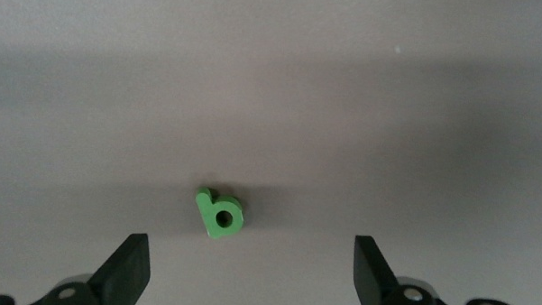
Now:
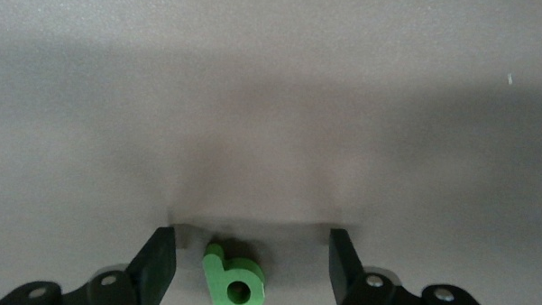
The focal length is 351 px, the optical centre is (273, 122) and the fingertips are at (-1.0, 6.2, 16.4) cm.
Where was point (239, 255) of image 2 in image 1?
[223, 193]
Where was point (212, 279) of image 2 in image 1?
[204, 211]
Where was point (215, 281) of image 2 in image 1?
[207, 212]
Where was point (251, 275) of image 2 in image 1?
[232, 205]
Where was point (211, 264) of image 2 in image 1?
[202, 200]
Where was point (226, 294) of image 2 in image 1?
[215, 221]
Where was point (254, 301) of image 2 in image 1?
[236, 224]
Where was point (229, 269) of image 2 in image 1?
[215, 202]
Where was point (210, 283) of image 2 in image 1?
[203, 214]
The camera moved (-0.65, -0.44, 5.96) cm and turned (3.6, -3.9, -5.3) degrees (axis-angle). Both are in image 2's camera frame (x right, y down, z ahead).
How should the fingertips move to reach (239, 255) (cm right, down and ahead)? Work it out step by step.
Match in image 1: (223, 193)
Lens distortion: small
Corrected for the turn = (223, 193) rotated by (-3.6, 3.9, 5.3) degrees = (239, 212)
Disparity in y = 212 - 255 = -43 px
Pixels from centre = 212 - 122 = 90 px
Depth = (focal length * move down - pixels from centre * move ahead) / disparity = (351 * (-0.44) - 90 * 5.96) / (-43) = (-154.44 - 536.4) / (-43) = -690.84 / (-43) = 16.1 cm
Right of the camera = (x - centre x) * depth / focal length = (239 - 273) * 16.1 / 351 = -1.6 cm
Down from the camera = (y - centre y) * depth / focal length = (255 - 122) * 16.1 / 351 = 6.1 cm
Offset = (right, down, depth) - fingertips = (-1.6, 6.1, 16.1) - (-1.0, 6.2, 16.4) = (-0.6, -0.1, -0.3) cm
Would closing now pinch that exact spot? yes
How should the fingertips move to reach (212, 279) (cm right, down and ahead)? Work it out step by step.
Match in image 1: (204, 211)
Lens distortion: small
Corrected for the turn = (204, 211) rotated by (-3.6, 3.9, 5.3) degrees = (219, 228)
Disparity in y = 228 - 279 = -51 px
Pixels from centre = 228 - 122 = 106 px
Depth = (focal length * move down - pixels from centre * move ahead) / disparity = (351 * (-0.44) - 106 * 5.96) / (-51) = (-154.44 - 631.76) / (-51) = -786.2 / (-51) = 15.4 cm
Right of the camera = (x - centre x) * depth / focal length = (212 - 273) * 15.4 / 351 = -2.7 cm
Down from the camera = (y - centre y) * depth / focal length = (279 - 122) * 15.4 / 351 = 6.9 cm
Offset = (right, down, depth) - fingertips = (-2.7, 6.9, 15.4) - (-1.0, 6.2, 16.4) = (-1.7, 0.7, -1.0) cm
Would closing now pinch that exact spot? yes
